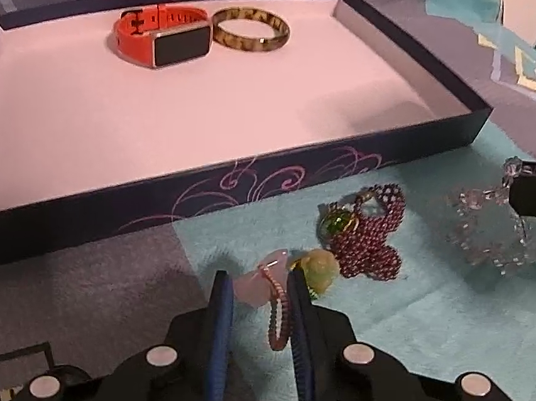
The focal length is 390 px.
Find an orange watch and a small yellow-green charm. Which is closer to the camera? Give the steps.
Orange watch: at (163, 38), depth ≈ 21.9 cm
Small yellow-green charm: at (320, 271), depth ≈ 14.6 cm
Compare the depths: 14.6 < 21.9
Answer: small yellow-green charm
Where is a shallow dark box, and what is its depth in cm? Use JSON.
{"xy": [190, 198], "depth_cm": 15.4}
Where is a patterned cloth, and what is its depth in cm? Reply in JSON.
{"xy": [442, 342], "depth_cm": 14.0}
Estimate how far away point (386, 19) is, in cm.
28.7
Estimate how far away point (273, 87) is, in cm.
23.8
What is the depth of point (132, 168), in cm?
17.7
